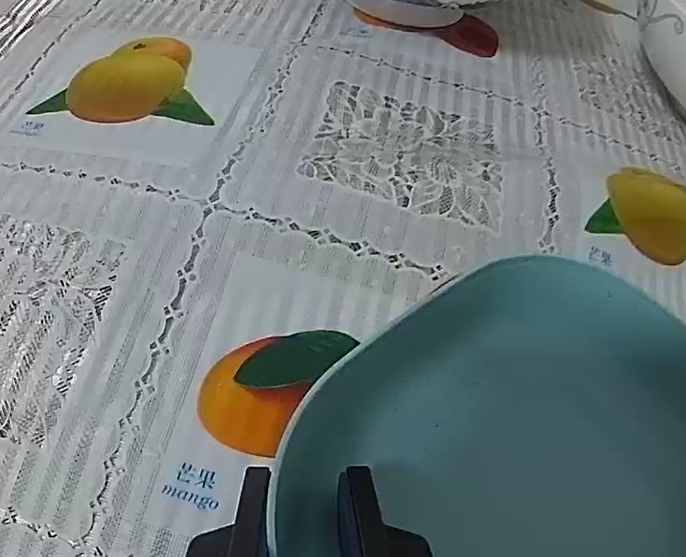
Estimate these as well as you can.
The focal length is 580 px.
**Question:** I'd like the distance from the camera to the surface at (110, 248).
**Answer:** It's 7.5 inches away.

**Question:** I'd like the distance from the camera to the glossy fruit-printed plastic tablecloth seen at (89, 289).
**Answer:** It's 7.2 inches away.

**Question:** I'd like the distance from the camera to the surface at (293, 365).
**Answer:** It's 7.0 inches away.

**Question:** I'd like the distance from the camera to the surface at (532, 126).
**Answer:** It's 10.3 inches away.

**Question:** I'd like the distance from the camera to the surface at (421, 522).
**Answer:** It's 5.1 inches away.

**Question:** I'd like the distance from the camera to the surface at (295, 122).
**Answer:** It's 9.3 inches away.

